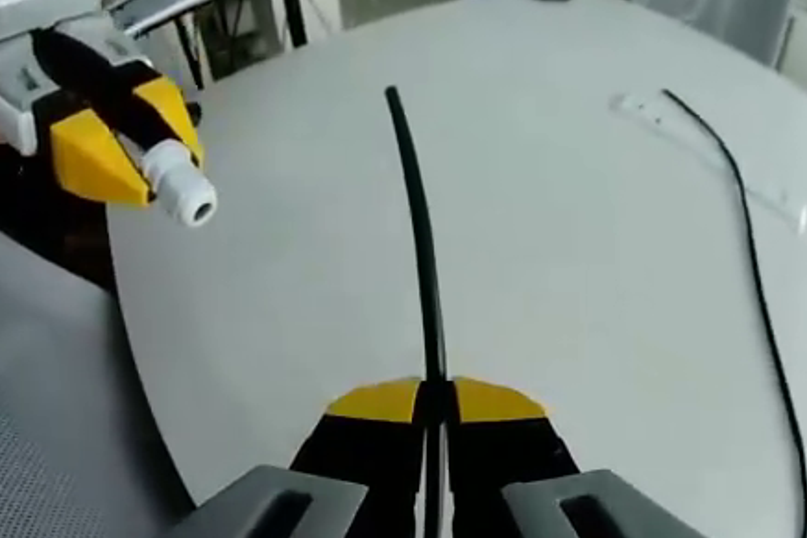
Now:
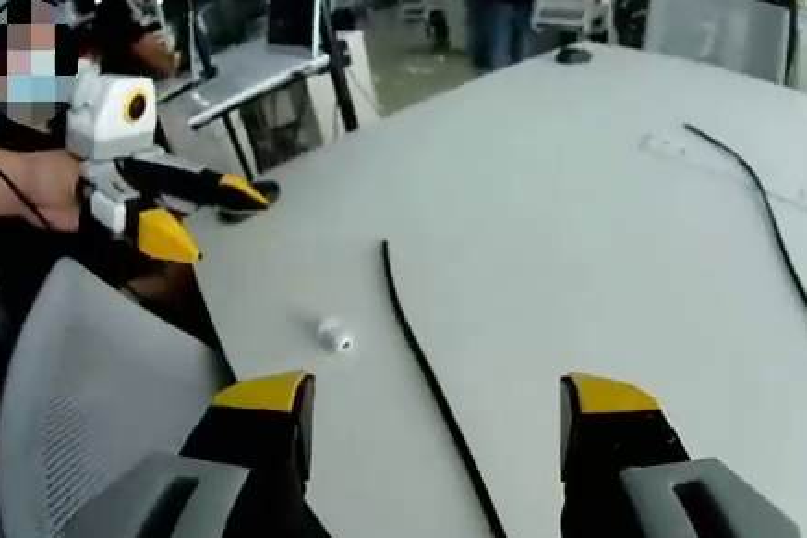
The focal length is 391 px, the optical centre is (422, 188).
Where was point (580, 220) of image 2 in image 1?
[529, 184]
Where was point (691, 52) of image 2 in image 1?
[679, 13]
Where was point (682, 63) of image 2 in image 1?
[668, 23]
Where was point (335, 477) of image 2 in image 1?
[222, 462]
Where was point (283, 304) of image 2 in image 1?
[187, 250]
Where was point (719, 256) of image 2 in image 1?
[682, 253]
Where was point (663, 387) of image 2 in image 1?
[594, 408]
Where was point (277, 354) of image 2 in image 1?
[175, 310]
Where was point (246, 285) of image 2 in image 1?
[154, 225]
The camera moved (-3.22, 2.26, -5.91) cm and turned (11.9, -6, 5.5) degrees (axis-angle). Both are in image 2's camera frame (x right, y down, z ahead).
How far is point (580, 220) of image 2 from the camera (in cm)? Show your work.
Match in image 1: (529, 184)
Lens distortion: too large to triangulate
Estimated depth ≈ 40.2 cm
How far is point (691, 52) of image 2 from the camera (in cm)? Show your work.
Match in image 1: (679, 13)
Lens distortion: too large to triangulate
Estimated depth ≈ 87.3 cm
